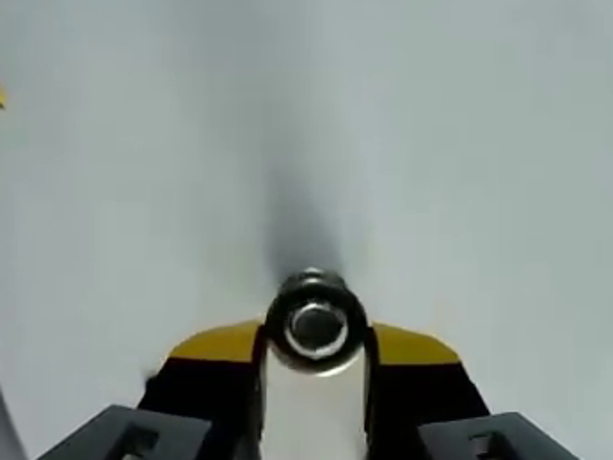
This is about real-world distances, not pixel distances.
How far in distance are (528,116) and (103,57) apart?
278mm

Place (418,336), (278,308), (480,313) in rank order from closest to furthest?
(418,336)
(278,308)
(480,313)

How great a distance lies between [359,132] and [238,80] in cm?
7.6

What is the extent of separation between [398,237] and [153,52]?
18.5 cm

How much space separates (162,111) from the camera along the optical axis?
0.202 m

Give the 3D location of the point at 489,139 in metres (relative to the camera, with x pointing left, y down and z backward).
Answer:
(-0.107, -0.049, -0.197)

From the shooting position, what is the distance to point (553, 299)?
191mm

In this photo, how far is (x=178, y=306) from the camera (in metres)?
0.196

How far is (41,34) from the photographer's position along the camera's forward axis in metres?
0.208

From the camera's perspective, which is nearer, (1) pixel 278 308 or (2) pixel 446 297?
(1) pixel 278 308

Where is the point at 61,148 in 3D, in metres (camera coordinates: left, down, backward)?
(0.158, -0.046, -0.202)

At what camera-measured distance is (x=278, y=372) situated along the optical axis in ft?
0.632

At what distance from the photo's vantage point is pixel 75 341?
19.6cm

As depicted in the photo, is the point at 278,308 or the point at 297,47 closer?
the point at 278,308

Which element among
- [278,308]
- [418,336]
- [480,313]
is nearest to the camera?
[418,336]

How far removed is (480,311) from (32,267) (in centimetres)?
27.3

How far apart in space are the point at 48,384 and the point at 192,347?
7.51 inches

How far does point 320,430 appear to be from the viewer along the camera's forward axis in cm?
19.0

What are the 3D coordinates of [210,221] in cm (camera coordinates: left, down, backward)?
(5.1, -0.4, -19.8)

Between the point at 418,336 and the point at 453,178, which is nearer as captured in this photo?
the point at 418,336

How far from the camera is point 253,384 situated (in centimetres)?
7.9

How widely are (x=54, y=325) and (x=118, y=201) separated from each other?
0.095 meters

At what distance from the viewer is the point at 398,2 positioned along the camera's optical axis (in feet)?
0.664
